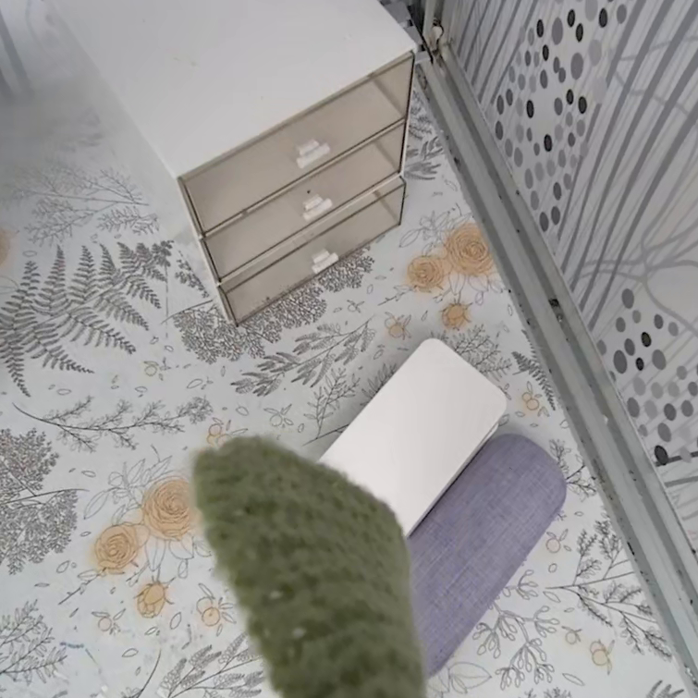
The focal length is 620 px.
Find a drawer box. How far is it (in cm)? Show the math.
Pixel: (368, 165)
Edge pixels: (210, 259), (402, 143)
Size in pixels = √((402 − 210)² + (259 − 143)²) = 224 px
Actual size ≈ 14.5 cm
Distance = focal length × actual size ÷ size in pixels = 620 × 14.5 ÷ 224 = 40.1 cm
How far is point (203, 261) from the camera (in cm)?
38.7
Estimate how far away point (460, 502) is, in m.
0.378
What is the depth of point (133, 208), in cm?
47.6
